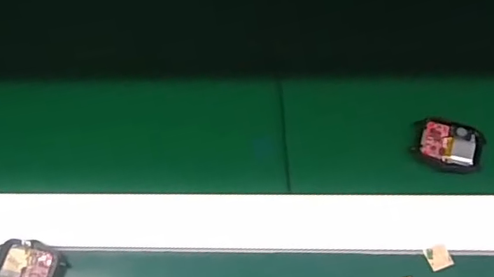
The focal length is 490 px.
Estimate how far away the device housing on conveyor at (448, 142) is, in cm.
35.0
